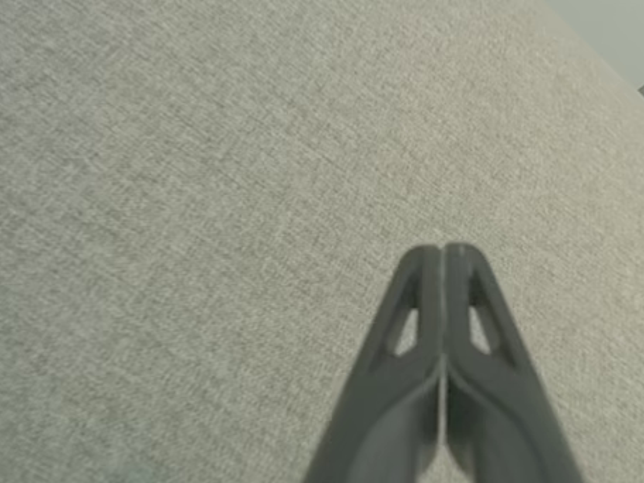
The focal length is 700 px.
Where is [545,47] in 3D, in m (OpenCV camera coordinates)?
(0.118, -0.103, 0.350)

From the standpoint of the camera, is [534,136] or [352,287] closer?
[352,287]

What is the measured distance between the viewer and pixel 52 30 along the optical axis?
0.590 ft

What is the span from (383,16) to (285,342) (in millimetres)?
150

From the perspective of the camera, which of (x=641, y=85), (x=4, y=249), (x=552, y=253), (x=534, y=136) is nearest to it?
(x=4, y=249)

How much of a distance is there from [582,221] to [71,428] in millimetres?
206

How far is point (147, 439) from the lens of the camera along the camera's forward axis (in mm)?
146

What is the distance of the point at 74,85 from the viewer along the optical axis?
0.574 feet

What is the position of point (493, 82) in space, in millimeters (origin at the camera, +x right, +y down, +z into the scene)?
(74, -68, 288)

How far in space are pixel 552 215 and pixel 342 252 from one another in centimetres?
10.8

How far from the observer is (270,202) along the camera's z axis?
18.9 centimetres

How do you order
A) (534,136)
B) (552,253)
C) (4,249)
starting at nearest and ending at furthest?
(4,249)
(552,253)
(534,136)

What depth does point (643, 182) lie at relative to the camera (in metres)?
0.324

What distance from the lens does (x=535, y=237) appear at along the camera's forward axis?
0.245 metres

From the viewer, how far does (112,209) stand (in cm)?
16.5

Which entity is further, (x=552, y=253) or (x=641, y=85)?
(x=641, y=85)

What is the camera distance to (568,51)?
36.5cm

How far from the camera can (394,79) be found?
0.809 ft

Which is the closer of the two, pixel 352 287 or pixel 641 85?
pixel 352 287

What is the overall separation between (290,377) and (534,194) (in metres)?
0.139

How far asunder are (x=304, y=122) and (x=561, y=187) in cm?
12.3

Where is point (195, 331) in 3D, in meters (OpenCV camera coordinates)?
(-0.028, 0.020, 0.161)

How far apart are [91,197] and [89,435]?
53mm
